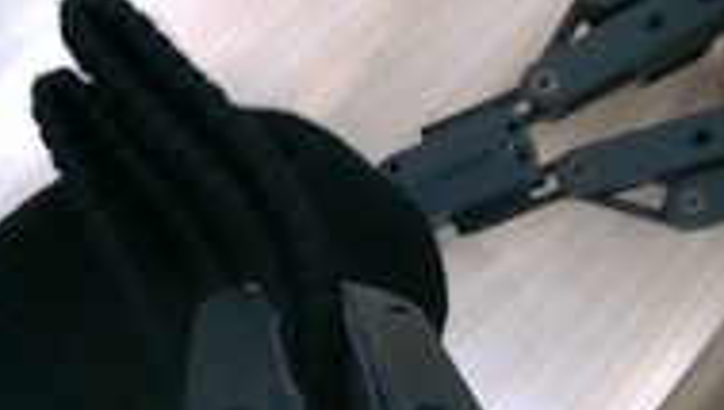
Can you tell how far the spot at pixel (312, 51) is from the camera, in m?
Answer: Somewhere near 0.217 metres.
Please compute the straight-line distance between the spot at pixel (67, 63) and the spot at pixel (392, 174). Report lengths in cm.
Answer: About 7.8 centimetres.
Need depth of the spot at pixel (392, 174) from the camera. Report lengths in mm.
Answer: Estimated at 197 millimetres.
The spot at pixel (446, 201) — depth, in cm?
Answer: Around 19.5 centimetres.
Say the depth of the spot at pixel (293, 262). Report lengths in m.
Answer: The depth is 0.102 metres.
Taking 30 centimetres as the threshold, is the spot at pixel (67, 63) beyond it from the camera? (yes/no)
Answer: No
